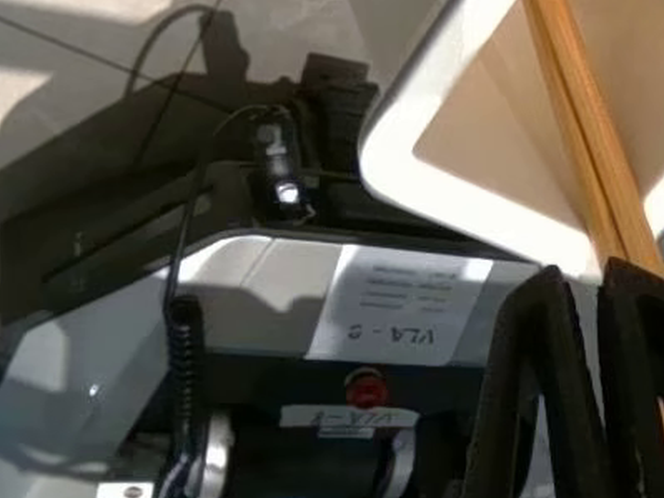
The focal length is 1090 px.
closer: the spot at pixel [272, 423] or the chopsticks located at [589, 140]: The chopsticks located at [589, 140]
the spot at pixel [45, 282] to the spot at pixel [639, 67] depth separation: 476 mm
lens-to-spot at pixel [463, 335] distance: 750 mm
